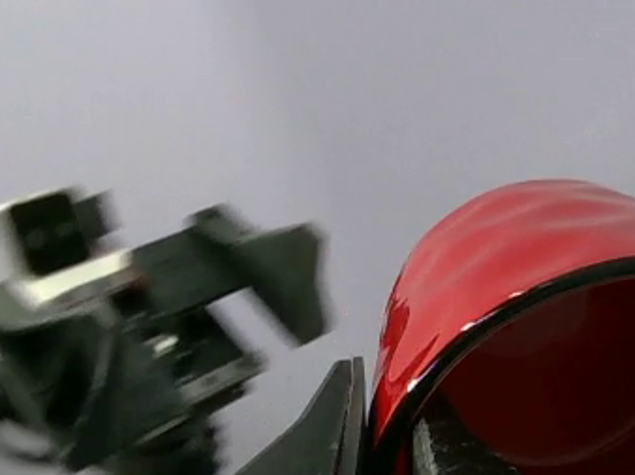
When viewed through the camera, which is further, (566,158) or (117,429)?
(566,158)

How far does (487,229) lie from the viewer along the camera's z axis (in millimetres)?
138

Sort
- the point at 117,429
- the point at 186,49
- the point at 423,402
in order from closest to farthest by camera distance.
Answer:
the point at 423,402
the point at 117,429
the point at 186,49

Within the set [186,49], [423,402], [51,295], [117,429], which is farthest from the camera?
[186,49]

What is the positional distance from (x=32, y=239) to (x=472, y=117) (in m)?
0.500

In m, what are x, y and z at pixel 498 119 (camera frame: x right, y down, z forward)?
(0.193, -0.125, 0.774)

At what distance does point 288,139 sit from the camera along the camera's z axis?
0.769 m

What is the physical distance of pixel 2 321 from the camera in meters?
0.329

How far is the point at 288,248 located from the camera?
34.4 cm

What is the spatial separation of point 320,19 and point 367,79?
75 millimetres

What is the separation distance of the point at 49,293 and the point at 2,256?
1.499ft

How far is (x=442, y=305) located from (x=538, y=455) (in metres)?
0.072

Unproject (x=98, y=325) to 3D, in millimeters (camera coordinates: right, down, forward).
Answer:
(-78, 32, 274)

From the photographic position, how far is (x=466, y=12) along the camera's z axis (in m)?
0.757

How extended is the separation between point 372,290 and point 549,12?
13.66 inches

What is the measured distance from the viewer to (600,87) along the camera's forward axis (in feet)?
2.536

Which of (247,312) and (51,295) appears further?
(247,312)

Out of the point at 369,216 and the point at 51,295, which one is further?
the point at 369,216

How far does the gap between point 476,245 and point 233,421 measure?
715mm

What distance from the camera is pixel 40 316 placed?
0.326m

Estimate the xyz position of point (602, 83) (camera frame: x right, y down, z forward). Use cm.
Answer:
(30.6, -16.6, 77.3)

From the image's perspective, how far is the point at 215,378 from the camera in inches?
14.32

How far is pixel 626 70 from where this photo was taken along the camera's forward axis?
772 millimetres
